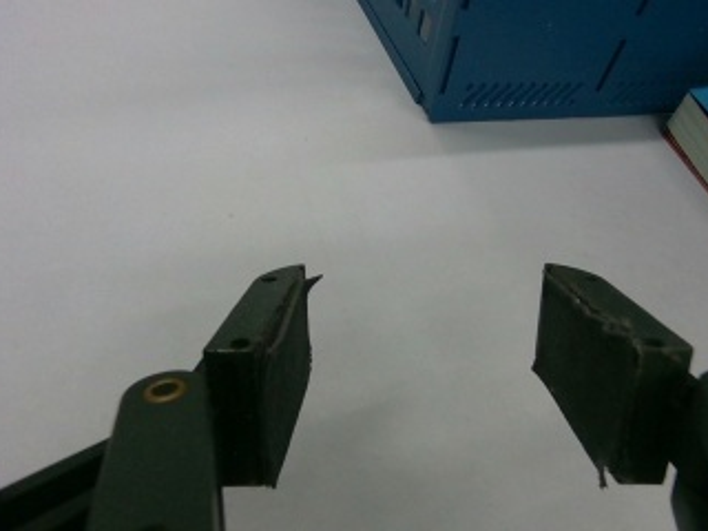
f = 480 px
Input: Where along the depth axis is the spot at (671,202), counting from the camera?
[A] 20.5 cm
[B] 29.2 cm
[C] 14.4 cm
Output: [A] 20.5 cm
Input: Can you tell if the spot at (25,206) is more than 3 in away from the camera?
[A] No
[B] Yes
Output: [B] Yes
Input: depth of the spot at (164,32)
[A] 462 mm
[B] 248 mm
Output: [B] 248 mm
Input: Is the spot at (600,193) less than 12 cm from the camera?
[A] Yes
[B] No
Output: [B] No
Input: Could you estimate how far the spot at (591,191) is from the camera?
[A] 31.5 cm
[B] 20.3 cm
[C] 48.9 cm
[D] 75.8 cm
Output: [B] 20.3 cm
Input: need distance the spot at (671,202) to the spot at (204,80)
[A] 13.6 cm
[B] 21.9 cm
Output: [B] 21.9 cm
